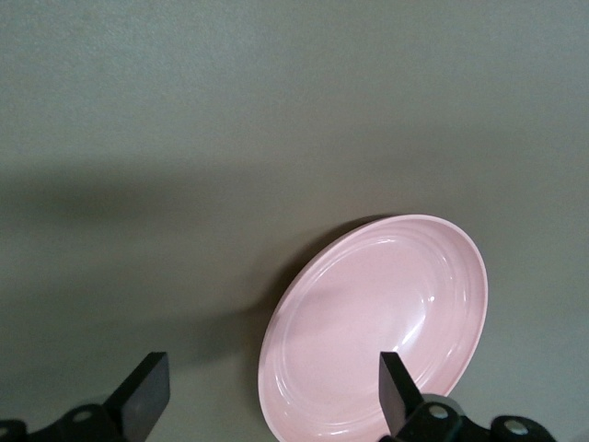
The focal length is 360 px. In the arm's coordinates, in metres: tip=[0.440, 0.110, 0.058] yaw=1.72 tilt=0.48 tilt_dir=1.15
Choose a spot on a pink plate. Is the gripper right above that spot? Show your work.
Pink plate: pixel (399, 284)
Spot straight below the gripper: (238, 295)
Error right in the picture ≈ 0.123 m
Error up in the picture ≈ -0.022 m (as if seen from straight overhead; perspective puts the point's pixel above the landing spot)
Picture right, in the arm's axes = (cos(yaw), sin(yaw)) = (cos(1.72), sin(1.72)) = (-0.149, 0.989)
Picture up, in the arm's axes = (-sin(yaw), cos(yaw)) = (-0.989, -0.149)
Move = error right × picture right + error up × picture up = 0.123 × (-0.149, 0.989) + (-0.022) × (-0.989, -0.149) = (0.003, 0.125) m
Target = tip + move = (0.440, 0.110) + (0.003, 0.125) = (0.443, 0.235) m
Distance to move = √(0.003² + 0.125²) = 0.125 m
Lined up (within 0.02 m)? 0.125 ≥ 0.02, so no
